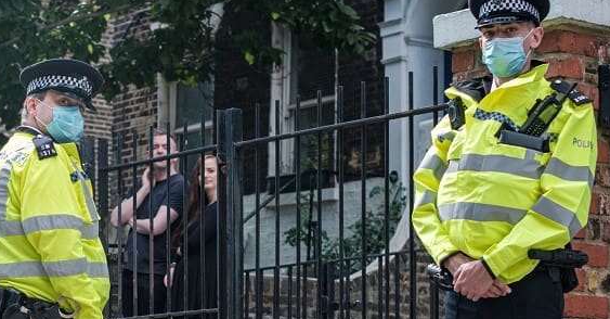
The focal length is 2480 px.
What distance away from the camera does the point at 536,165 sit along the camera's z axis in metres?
9.00

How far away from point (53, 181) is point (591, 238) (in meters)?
2.31

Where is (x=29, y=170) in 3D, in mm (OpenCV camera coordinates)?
(-1185, 49, 10687)

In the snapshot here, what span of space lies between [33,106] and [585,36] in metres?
2.65

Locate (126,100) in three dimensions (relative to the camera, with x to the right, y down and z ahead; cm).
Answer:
(-232, -77, 3220)

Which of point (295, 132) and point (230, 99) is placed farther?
point (230, 99)

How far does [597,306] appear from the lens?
10.2m

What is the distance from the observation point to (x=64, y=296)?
10.6m

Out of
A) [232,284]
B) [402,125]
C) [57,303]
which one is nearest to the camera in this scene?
[57,303]

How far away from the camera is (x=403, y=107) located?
24730mm

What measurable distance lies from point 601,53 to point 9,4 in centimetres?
1263

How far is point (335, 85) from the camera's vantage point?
2684 centimetres

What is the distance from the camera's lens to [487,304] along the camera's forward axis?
8968mm

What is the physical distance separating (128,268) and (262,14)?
446 inches

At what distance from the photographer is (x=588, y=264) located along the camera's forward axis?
10164mm

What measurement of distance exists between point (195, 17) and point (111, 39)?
27.7 ft

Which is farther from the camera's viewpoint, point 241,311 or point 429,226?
point 241,311

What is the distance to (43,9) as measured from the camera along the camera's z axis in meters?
24.2

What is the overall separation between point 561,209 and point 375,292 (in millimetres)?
11051

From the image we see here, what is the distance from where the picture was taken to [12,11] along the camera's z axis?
22576mm

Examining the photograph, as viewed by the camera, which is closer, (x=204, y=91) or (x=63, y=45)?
(x=63, y=45)

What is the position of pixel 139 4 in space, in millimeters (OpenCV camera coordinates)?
(-1614, -1503, 24158)

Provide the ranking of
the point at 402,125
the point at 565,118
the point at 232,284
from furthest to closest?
the point at 402,125
the point at 232,284
the point at 565,118
